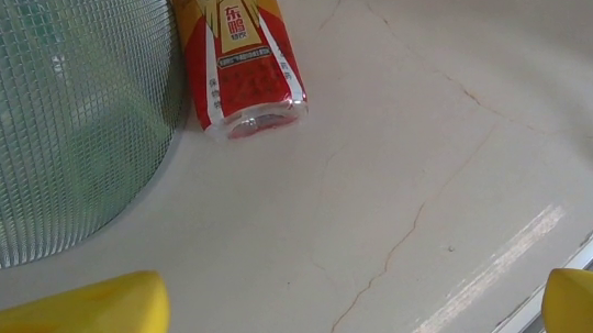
**Question:** Would you say the red bottle at (239,45) is left or right of the gripper?
**Answer:** left

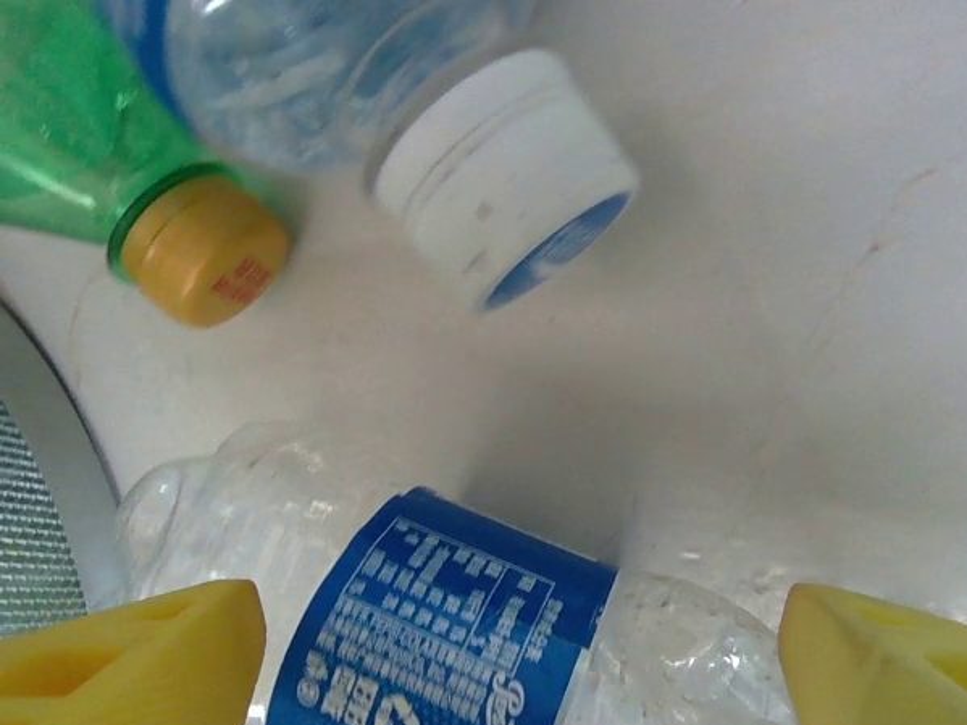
**Question:** Would you say the yellow-capped bottle at (97,113) is left or right of the gripper?
**Answer:** left

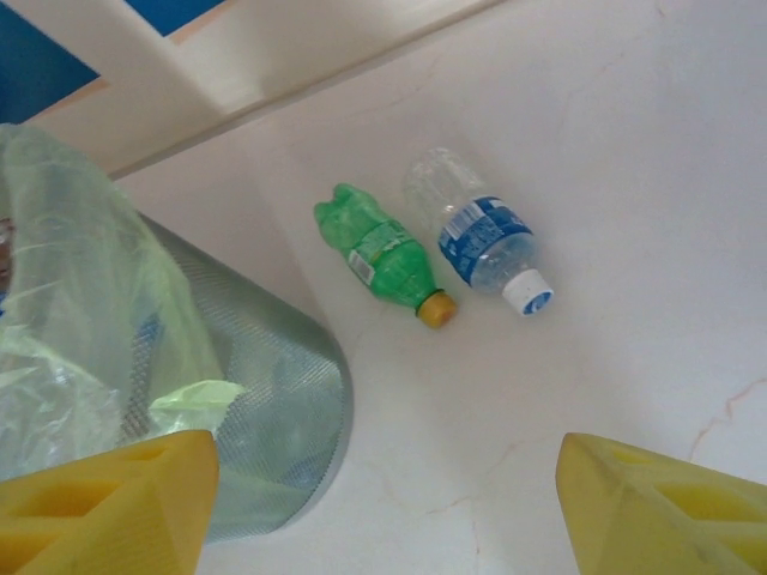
**Question:** Would you say the yellow cap at (436,309) is left or right of the gripper?
**Answer:** right

